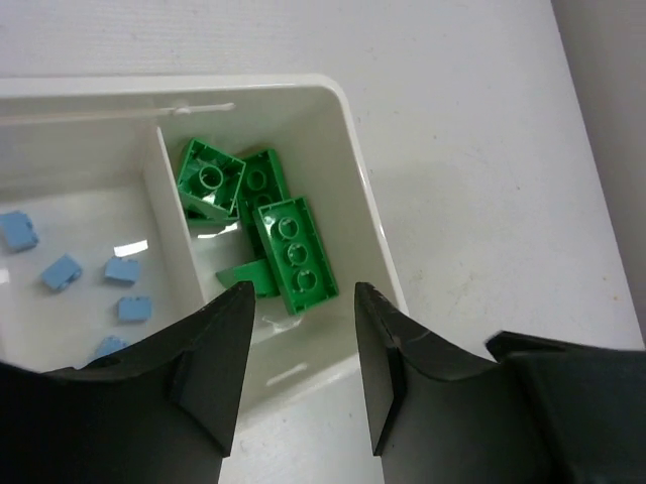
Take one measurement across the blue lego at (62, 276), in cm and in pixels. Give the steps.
Physical size ~ 1.2 cm
Edge pixels: (52, 263), (69, 284)
Size in pixels = sqrt((69 - 52)**2 + (284 - 263)**2) = 27 px
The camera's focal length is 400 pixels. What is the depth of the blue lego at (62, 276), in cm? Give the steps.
Distance from the camera = focal length * physical size / size in pixels = 400 * 1.2 / 27 = 17.8 cm
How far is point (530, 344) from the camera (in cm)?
22.0
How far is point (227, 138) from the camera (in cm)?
21.9
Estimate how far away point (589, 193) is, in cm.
49.7
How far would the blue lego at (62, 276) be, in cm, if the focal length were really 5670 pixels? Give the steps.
Distance from the camera = focal length * physical size / size in pixels = 5670 * 1.2 / 27 = 252.0 cm
